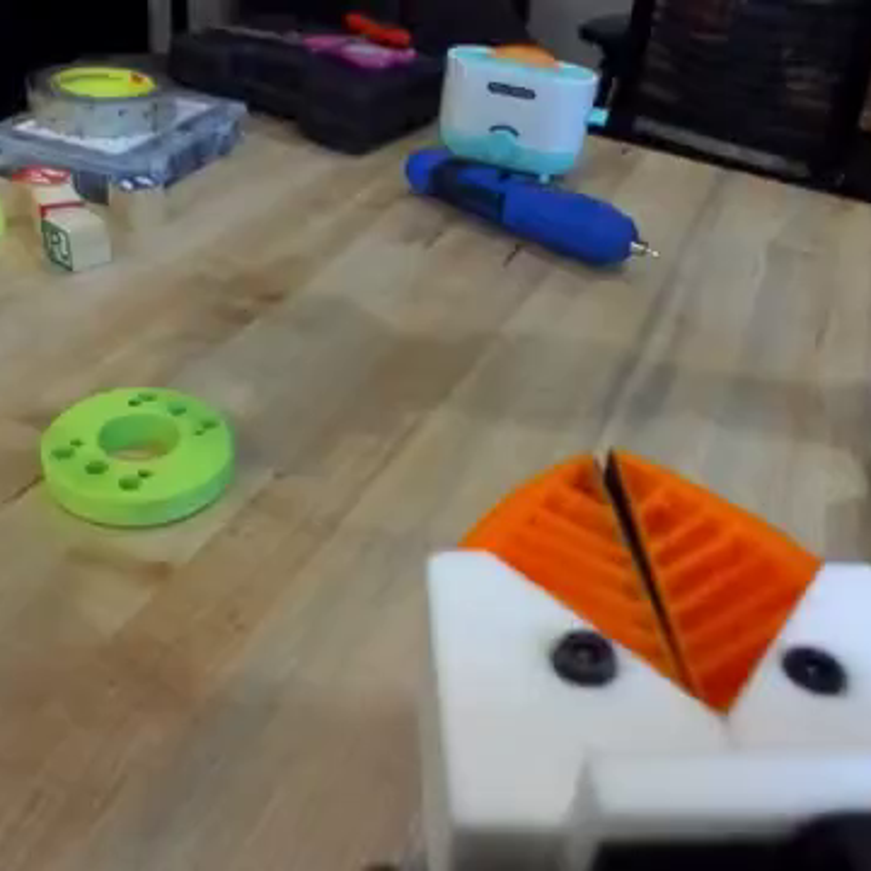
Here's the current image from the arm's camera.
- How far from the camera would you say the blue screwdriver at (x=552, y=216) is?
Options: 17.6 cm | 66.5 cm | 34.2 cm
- 66.5 cm
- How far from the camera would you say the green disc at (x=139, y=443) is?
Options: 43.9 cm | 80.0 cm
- 43.9 cm
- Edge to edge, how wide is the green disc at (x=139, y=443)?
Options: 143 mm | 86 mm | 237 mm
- 86 mm
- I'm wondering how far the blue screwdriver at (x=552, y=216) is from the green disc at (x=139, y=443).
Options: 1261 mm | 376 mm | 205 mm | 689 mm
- 376 mm
